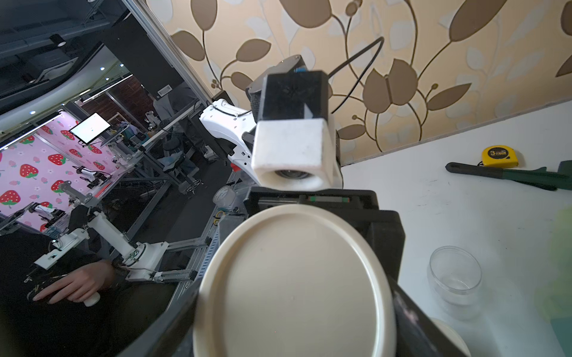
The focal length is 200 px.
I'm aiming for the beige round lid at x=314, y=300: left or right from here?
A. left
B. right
B. right

